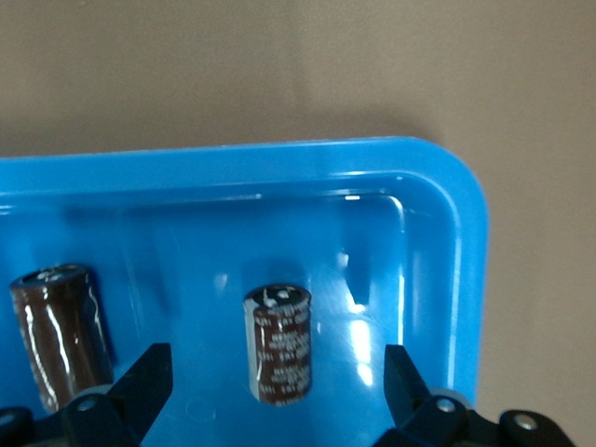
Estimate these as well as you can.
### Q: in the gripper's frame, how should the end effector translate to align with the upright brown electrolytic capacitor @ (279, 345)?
right: 0.1 inches / up: 0.6 inches

